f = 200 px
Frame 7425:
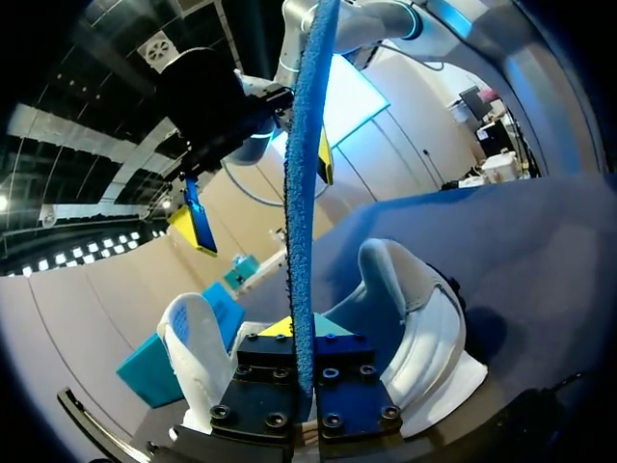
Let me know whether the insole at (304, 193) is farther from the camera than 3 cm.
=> Yes
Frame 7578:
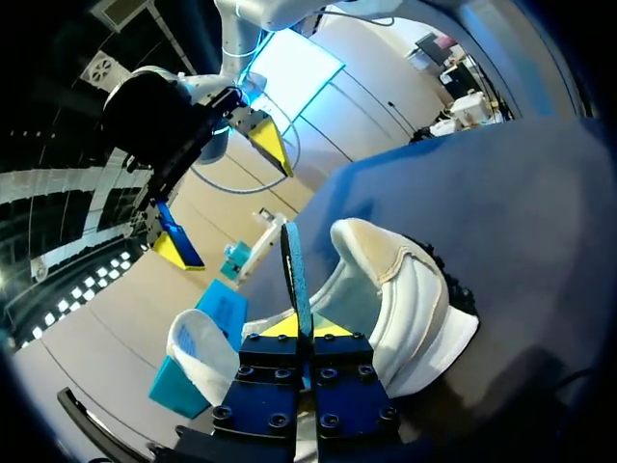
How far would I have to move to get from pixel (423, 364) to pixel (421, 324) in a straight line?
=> Roughly 4 cm.
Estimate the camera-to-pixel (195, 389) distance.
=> About 31 cm.
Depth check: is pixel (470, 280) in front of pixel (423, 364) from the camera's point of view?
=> No
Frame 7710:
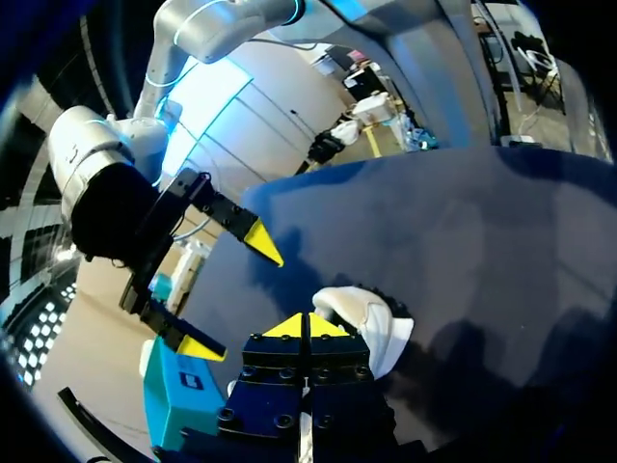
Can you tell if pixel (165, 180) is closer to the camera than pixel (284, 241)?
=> No
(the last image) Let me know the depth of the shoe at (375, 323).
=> The depth is 16 cm.
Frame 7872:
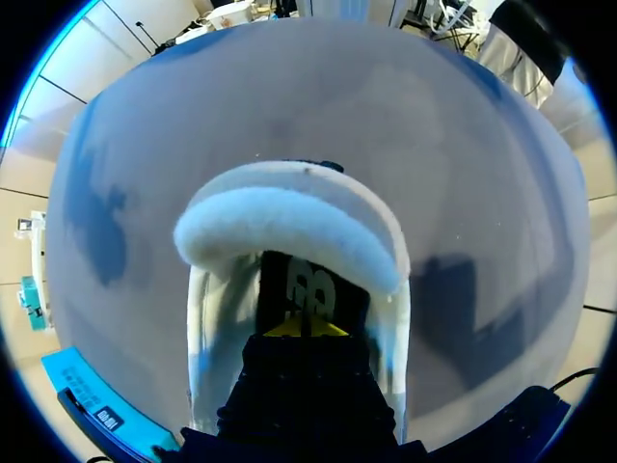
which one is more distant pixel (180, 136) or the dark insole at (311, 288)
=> Pixel (180, 136) is further away.
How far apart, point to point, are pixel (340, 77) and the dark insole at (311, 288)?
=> I get 19 cm.
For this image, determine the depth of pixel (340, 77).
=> Somewhere near 15 cm.
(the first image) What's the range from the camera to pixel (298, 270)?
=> Depth: 6 cm.
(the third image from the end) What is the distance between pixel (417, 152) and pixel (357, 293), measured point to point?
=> About 36 cm.
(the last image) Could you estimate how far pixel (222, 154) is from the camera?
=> That's 15 cm.
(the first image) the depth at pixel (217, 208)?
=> Roughly 225 cm.
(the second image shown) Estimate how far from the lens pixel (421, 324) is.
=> Close to 8 cm.
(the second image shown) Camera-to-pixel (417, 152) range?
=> It's roughly 36 cm from the lens.
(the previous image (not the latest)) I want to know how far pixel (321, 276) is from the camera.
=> Roughly 35 cm from the viewpoint.
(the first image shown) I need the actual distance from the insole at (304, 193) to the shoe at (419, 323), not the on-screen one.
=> About 7 cm apart.
